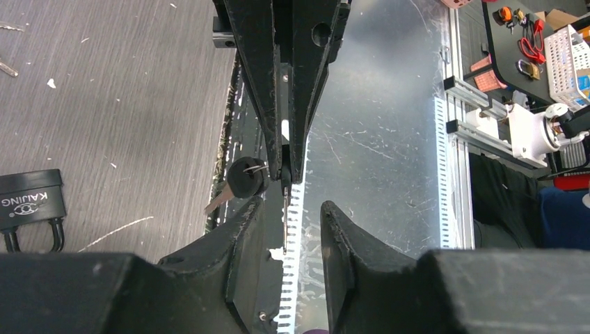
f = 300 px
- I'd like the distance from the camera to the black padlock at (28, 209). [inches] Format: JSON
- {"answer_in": 10.7}
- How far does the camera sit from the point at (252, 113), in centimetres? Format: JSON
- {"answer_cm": 44.2}
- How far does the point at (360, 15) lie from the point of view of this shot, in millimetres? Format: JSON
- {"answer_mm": 612}
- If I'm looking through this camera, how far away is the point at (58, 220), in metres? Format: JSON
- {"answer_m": 0.291}
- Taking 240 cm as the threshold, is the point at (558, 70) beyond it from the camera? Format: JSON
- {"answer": false}
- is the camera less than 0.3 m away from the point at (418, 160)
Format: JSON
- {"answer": false}
